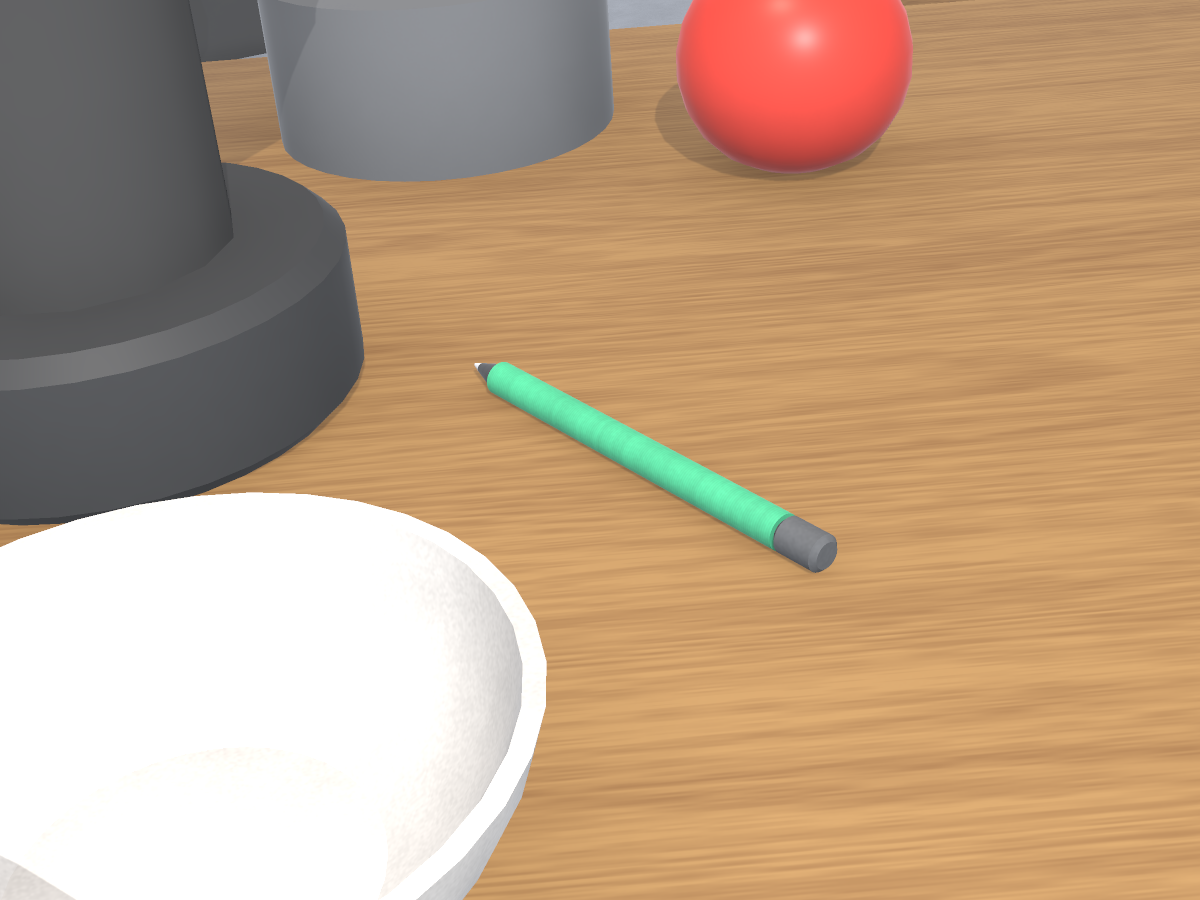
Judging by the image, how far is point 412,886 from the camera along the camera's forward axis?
0.539 feet

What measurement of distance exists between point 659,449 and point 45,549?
4.40 inches

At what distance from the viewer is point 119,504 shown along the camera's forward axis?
288 mm

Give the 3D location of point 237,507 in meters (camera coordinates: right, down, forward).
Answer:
(-0.054, 0.009, 0.232)

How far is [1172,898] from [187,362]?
0.18 m

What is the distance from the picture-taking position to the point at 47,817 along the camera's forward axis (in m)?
0.22

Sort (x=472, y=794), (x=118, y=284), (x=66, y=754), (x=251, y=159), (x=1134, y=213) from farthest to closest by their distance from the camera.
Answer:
(x=251, y=159) > (x=1134, y=213) > (x=118, y=284) > (x=66, y=754) > (x=472, y=794)

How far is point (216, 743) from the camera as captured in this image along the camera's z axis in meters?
0.23

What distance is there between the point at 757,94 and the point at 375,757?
226mm

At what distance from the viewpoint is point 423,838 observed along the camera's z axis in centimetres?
20.6

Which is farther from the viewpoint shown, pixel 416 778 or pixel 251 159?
pixel 251 159

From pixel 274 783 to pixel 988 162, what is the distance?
0.916 ft

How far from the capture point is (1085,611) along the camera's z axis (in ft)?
0.82

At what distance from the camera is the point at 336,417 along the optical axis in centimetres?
32.1

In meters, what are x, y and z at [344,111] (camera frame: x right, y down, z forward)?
(-0.071, -0.094, 0.430)

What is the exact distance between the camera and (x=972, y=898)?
0.20 meters

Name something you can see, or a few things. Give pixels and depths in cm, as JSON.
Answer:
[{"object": "pen", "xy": [665, 467], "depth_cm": 28.5}]

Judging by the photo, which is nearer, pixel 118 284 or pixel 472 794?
pixel 472 794
